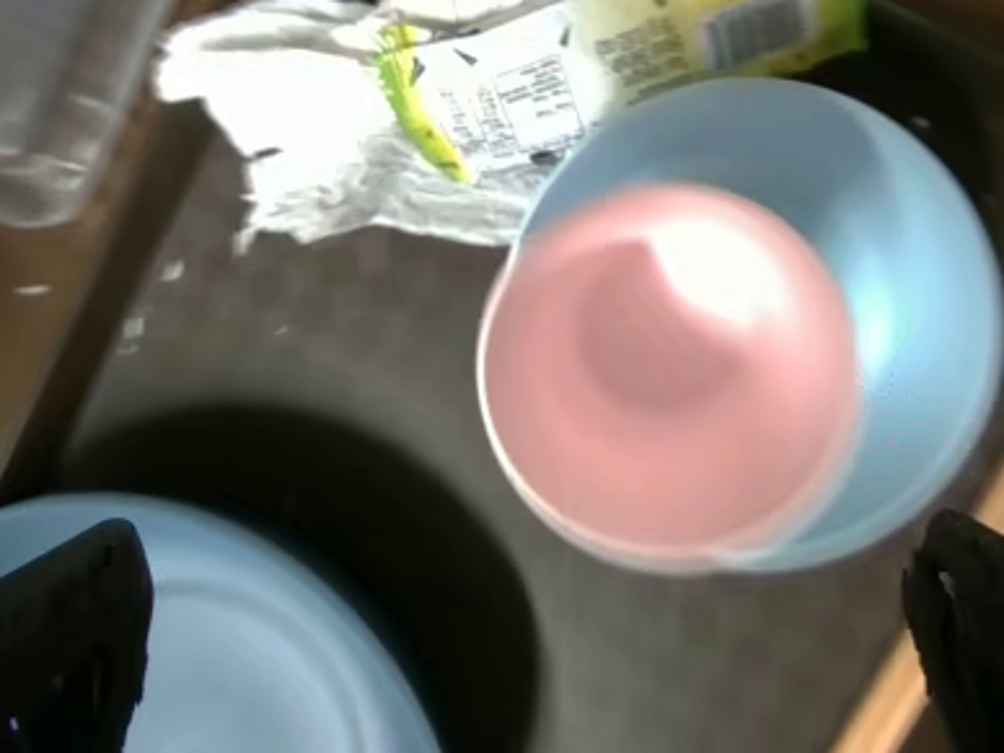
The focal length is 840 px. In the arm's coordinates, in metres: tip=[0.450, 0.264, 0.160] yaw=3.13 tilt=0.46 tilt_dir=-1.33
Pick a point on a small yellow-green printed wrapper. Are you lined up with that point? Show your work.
Small yellow-green printed wrapper: at (679, 14)
Spot straight below the gripper: (564, 457)
Gap right in the image ≈ 0.027 m
Gap up in the image ≈ 0.107 m
Image right, in the arm's axes = (cos(yaw), sin(yaw)) = (cos(3.13), sin(3.13)) = (-1.000, 0.012)
Image up, in the arm's axes = (-sin(yaw), cos(yaw)) = (-0.012, -1.000)
Move = gap right · image right + gap up · image up = 0.027 · (-1.000, 0.012) + 0.107 · (-0.012, -1.000) = (-0.028, -0.107) m
Goal = tip + move = (0.450, 0.264) + (-0.028, -0.107) = (0.422, 0.157) m
Distance to move = √((-0.028)² + (-0.107)²) = 0.111 m
Lined up (within 0.02 m)? 0.111 ≥ 0.02, so no
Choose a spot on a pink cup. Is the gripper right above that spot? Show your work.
Pink cup: at (666, 363)
Spot straight below the gripper: (564, 457)
Gap right in the image ≈ 0.021 m
Gap up in the image ≈ 0.019 m
Image right, in the arm's axes = (cos(yaw), sin(yaw)) = (cos(3.13), sin(3.13)) = (-1.000, 0.012)
Image up, in the arm's axes = (-sin(yaw), cos(yaw)) = (-0.012, -1.000)
Move = gap right · image right + gap up · image up = 0.021 · (-1.000, 0.012) + 0.019 · (-0.012, -1.000) = (-0.021, -0.019) m
Goal = tip + move = (0.450, 0.264) + (-0.021, -0.019) = (0.429, 0.245) m
Distance to move = √((-0.021)² + (-0.019)²) = 0.028 m
Lined up (within 0.02 m)? 0.028 ≥ 0.02, so no
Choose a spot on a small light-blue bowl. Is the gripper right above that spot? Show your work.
Small light-blue bowl: at (912, 288)
Spot straight below the gripper: (564, 457)
Gap right in the image ≈ 0.089 m
Gap up in the image ≈ 0.036 m
Image right, in the arm's axes = (cos(yaw), sin(yaw)) = (cos(3.13), sin(3.13)) = (-1.000, 0.012)
Image up, in the arm's axes = (-sin(yaw), cos(yaw)) = (-0.012, -1.000)
Move = gap right · image right + gap up · image up = 0.089 · (-1.000, 0.012) + 0.036 · (-0.012, -1.000) = (-0.089, -0.035) m
Goal = tip + move = (0.450, 0.264) + (-0.089, -0.035) = (0.361, 0.229) m
Distance to move = √((-0.089)² + (-0.035)²) = 0.096 m
Lined up (within 0.02 m)? 0.096 ≥ 0.02, so no
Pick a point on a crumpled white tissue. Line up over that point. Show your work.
Crumpled white tissue: at (316, 107)
Spot straight below the gripper: (564, 457)
Gap right in the image ≈ -0.076 m
Gap up in the image ≈ 0.087 m
Image right, in the arm's axes = (cos(yaw), sin(yaw)) = (cos(3.13), sin(3.13)) = (-1.000, 0.012)
Image up, in the arm's axes = (-sin(yaw), cos(yaw)) = (-0.012, -1.000)
Move = gap right · image right + gap up · image up = -0.076 · (-1.000, 0.012) + 0.087 · (-0.012, -1.000) = (0.075, -0.088) m
Goal = tip + move = (0.450, 0.264) + (0.075, -0.088) = (0.525, 0.176) m
Distance to move = √(0.075² + (-0.088)²) = 0.116 m
Already lined up (within 0.02 m)? 0.116 ≥ 0.02, so no
